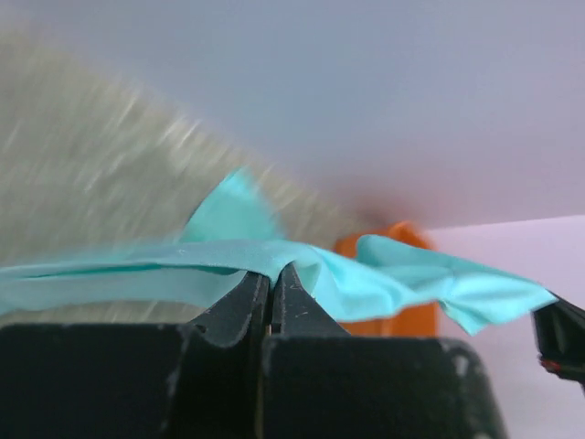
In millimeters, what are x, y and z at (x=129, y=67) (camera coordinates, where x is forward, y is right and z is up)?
(482, -220, 210)

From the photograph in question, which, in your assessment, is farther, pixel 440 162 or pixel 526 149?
pixel 440 162

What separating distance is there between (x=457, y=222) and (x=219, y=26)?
2.485 feet

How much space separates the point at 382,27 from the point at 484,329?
2.441 feet

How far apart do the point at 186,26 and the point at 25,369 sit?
0.46m

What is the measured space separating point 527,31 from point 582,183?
0.43m

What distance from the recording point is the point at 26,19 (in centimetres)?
42.1

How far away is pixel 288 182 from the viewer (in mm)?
789

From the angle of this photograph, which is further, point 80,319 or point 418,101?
point 418,101

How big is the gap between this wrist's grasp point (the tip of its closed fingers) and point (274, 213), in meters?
0.60

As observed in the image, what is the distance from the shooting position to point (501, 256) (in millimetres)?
861

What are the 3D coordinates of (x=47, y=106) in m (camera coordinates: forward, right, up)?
(0.446, -0.307, 0.145)

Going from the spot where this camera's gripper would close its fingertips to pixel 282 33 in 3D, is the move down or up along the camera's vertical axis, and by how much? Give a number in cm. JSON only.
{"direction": "up", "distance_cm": 23.3}

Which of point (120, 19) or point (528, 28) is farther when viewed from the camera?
point (120, 19)

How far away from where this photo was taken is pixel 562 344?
41.5cm

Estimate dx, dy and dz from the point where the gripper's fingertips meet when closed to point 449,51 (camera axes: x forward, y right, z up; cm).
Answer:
(25.7, 18.7, 21.3)

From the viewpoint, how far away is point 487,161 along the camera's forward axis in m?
0.62

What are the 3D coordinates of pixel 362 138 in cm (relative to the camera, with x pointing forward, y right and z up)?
(59.7, 11.9, 13.9)

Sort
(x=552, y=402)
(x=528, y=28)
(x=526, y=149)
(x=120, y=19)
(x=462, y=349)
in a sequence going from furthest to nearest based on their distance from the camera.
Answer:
1. (x=552, y=402)
2. (x=526, y=149)
3. (x=120, y=19)
4. (x=528, y=28)
5. (x=462, y=349)

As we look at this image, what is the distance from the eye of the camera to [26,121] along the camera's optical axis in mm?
426

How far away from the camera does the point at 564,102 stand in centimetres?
46.5

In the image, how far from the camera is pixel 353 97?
500 millimetres

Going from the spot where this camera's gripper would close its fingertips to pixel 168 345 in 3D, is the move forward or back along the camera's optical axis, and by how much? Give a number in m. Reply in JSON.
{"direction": "back", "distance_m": 0.116}

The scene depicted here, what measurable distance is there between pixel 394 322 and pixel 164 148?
0.71 metres

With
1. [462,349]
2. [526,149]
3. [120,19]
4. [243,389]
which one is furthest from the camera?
[526,149]

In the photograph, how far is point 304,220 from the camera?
0.82 metres

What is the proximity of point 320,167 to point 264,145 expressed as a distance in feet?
0.41
